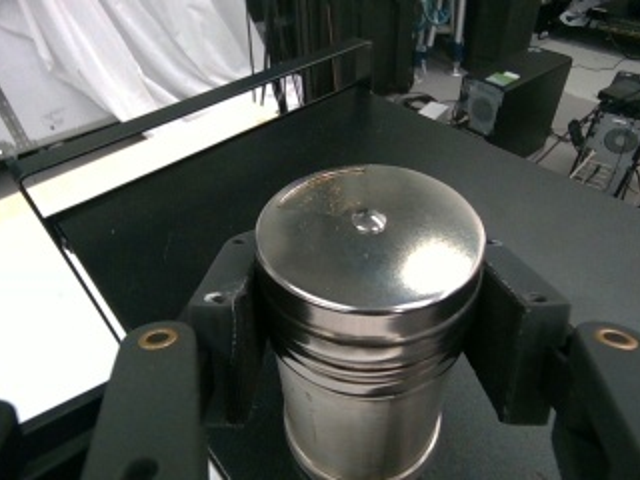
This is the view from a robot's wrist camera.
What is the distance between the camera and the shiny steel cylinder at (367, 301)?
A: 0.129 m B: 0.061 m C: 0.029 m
B: 0.061 m

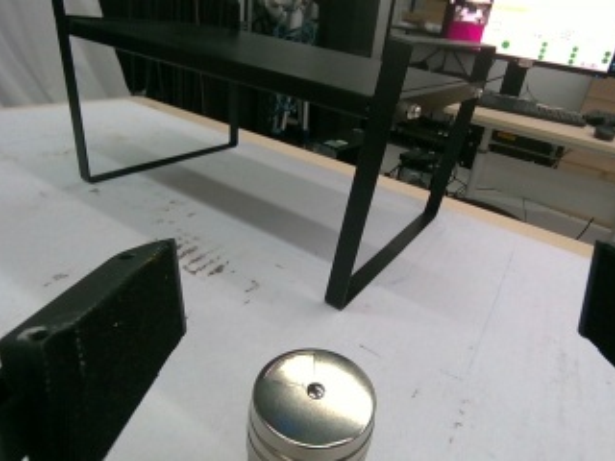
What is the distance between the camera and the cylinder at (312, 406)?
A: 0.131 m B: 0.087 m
A: 0.131 m

